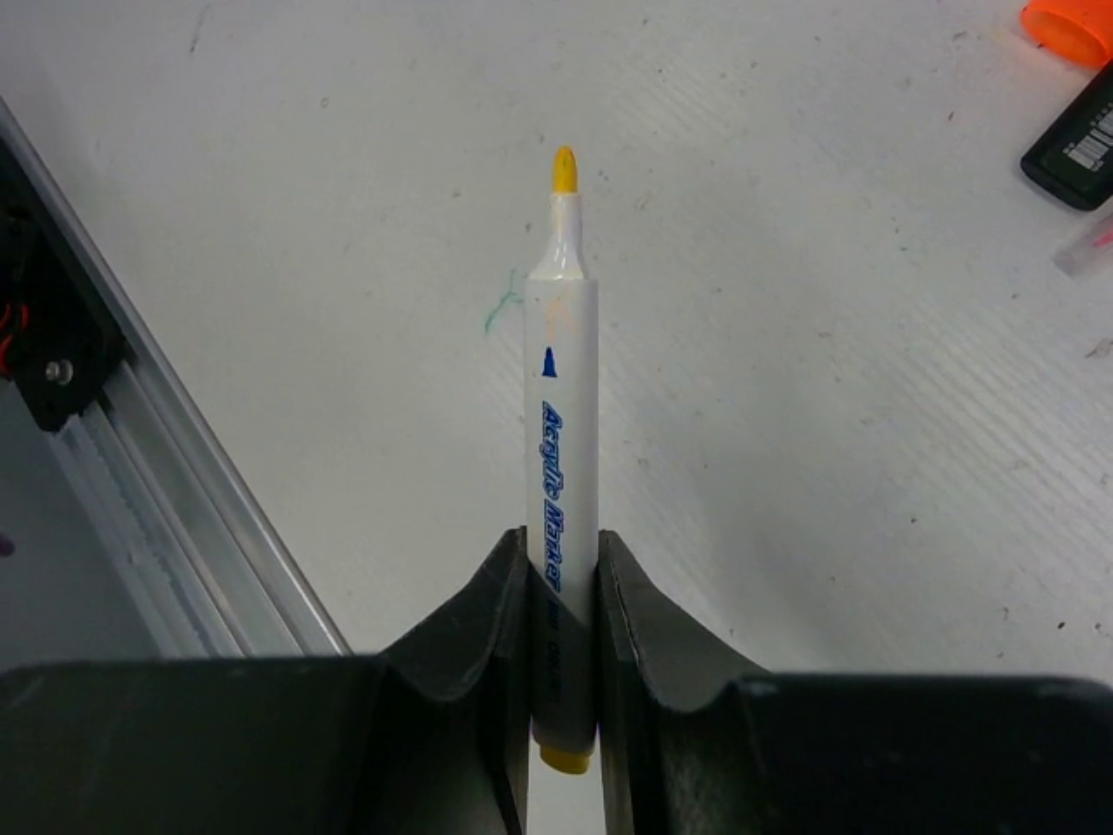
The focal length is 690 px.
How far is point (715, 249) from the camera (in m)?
0.230
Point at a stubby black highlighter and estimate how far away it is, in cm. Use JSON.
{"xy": [1068, 164], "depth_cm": 18.1}
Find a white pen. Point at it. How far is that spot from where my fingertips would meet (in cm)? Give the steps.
Where the fingertips would meet: at (563, 510), depth ≈ 14.9 cm
White pen: at (562, 296), depth ≈ 9.9 cm
Forward = object depth - fingertip depth = 9.9 - 14.9 = -5.0 cm
Right of the fingertips ≈ 0.0 cm
Down from the fingertips ≈ -3.7 cm
Straight-line distance = √(forward² + right² + down²) = √((-5.0)² + 0.0² + (-3.7)²) = 6.2 cm
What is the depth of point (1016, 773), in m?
0.031
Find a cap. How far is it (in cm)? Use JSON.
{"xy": [1072, 26], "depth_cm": 18.3}
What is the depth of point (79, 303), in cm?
34.5
